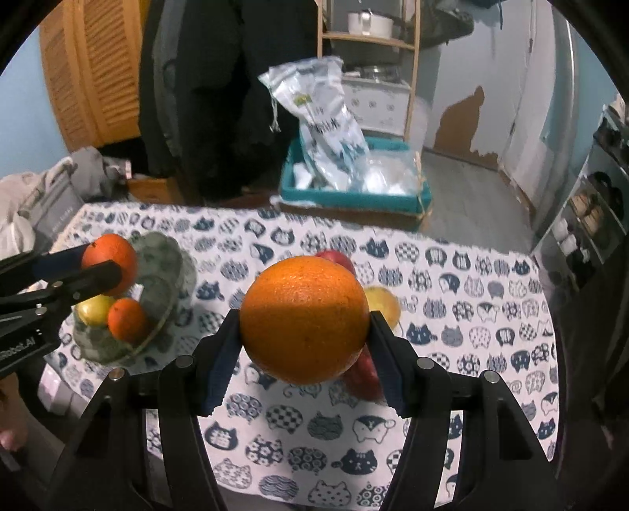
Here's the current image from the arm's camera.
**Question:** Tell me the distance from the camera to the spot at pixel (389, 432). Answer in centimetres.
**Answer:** About 21.1 cm.

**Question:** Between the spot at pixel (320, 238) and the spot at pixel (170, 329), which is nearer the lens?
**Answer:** The spot at pixel (170, 329).

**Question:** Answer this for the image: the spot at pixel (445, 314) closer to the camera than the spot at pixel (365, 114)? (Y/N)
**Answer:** Y.

